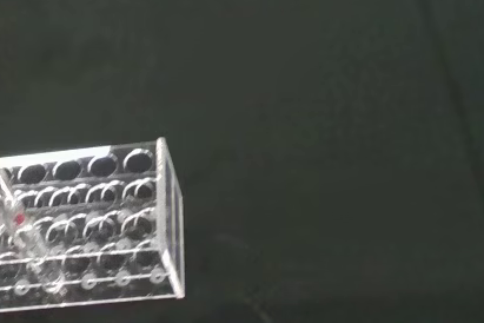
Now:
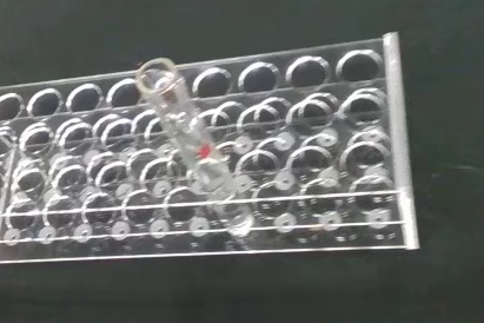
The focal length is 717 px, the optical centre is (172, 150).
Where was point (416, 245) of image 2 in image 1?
[182, 294]
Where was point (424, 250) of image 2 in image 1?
[189, 298]
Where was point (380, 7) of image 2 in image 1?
[169, 119]
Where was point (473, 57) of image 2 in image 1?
[230, 157]
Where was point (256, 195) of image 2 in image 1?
[64, 255]
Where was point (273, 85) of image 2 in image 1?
[78, 174]
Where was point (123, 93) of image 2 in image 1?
out of view
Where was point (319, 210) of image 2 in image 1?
[111, 267]
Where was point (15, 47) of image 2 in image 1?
out of view
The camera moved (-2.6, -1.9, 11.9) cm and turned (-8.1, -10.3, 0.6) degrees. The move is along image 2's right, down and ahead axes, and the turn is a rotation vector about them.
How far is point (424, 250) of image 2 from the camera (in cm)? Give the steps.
Same point in image 1: (189, 298)
Lens distortion: small
Corrected for the turn = (189, 298) rotated by (8.1, 10.3, -0.6) degrees = (320, 195)
Parallax in x = 320 - 424 = -104 px
Pixels from centre = 320 - 172 = 148 px
Depth = (focal length · move right - pixels from centre · move ahead) / parallax = (717 · (-2.6) - 148 · 11.9) / (-104) = (-1864.2 - 1761.2) / (-104) = -3625.4 / (-104) = 34.9 cm
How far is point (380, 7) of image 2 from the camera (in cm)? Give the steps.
Same point in image 1: (169, 119)
Lens distortion: small
Corrected for the turn = (169, 119) rotated by (8.1, 10.3, -0.6) degrees = (300, 14)
Parallax in x = 300 - 380 = -80 px
Pixels from centre = 300 - 172 = 128 px
Depth = (focal length · move right - pixels from centre · move ahead) / parallax = (717 · (-2.6) - 128 · 11.9) / (-80) = (-1864.2 - 1523.2) / (-80) = -3387.4 / (-80) = 42.3 cm
